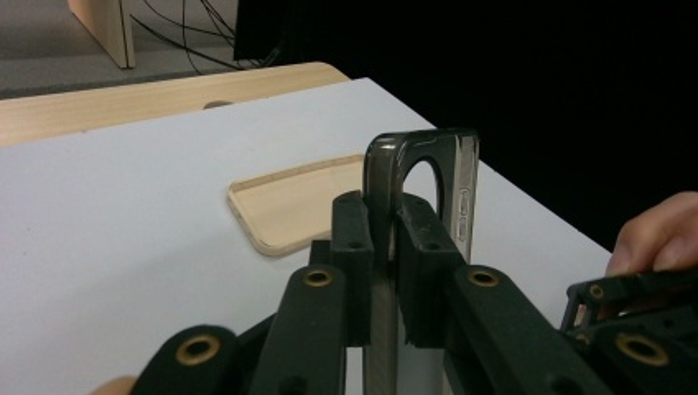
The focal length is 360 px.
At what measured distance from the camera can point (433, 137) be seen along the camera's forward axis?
11.5cm

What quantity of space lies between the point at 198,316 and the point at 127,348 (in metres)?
0.042

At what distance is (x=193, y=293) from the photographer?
247 mm

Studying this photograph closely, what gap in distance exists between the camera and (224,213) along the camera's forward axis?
30.4cm

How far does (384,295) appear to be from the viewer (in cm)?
10.3

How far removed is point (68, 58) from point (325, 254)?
1.869 metres

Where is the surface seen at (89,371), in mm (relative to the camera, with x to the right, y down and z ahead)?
(-145, 97, 199)

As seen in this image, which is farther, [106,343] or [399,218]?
[106,343]

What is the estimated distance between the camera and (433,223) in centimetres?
9.1

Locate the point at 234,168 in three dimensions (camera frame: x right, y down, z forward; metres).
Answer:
(-0.110, -0.028, 0.344)

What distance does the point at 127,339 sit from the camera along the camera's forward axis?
0.215 meters

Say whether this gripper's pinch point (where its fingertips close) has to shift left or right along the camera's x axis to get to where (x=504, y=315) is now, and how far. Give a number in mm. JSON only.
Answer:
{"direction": "right", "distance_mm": 16}

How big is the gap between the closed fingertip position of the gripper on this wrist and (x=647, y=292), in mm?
118

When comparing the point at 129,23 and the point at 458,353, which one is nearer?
the point at 458,353

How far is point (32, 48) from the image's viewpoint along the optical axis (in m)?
1.427

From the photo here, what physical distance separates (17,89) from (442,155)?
1688 millimetres

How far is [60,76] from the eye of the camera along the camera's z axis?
1.357 metres

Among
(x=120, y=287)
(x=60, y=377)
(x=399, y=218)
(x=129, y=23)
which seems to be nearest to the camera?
(x=399, y=218)

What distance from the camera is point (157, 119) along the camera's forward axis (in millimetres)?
362

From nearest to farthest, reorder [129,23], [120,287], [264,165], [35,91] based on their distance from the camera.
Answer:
[120,287]
[264,165]
[35,91]
[129,23]

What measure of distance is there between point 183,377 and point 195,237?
24.9cm

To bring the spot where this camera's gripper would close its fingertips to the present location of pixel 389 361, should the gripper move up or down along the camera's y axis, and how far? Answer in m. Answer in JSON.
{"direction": "down", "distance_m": 0.041}

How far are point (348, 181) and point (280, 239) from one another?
0.107 metres

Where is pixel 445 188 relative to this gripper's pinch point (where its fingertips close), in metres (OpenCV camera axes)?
(0.023, -0.011, 0.009)

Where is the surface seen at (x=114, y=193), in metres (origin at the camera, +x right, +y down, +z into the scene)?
(-0.188, -0.004, 0.285)

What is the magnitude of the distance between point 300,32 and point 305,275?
1.418 metres
